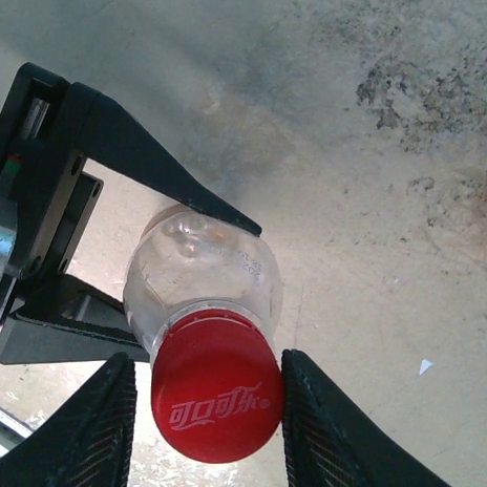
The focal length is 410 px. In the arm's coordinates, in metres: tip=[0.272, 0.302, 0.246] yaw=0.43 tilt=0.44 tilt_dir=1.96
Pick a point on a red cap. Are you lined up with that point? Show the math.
Red cap: at (215, 398)
Where the gripper would land: (208, 372)
Offset right in the picture ≈ 0.002 m
Offset up in the picture ≈ -0.006 m
Picture right, in the arm's axes = (cos(yaw), sin(yaw)) = (cos(0.43), sin(0.43)) = (0.909, 0.417)
Picture up, in the arm's axes = (-sin(yaw), cos(yaw)) = (-0.417, 0.909)
Move = offset right × picture right + offset up × picture up = 0.002 × (0.909, 0.417) + (-0.006) × (-0.417, 0.909) = (0.004, -0.005) m
Target = tip + move = (0.272, 0.302) + (0.004, -0.005) = (0.276, 0.297) m
Length of the move = √(0.004² + (-0.005)²) = 0.006 m
Lined up (within 0.02 m)? 0.006 < 0.02, so yes
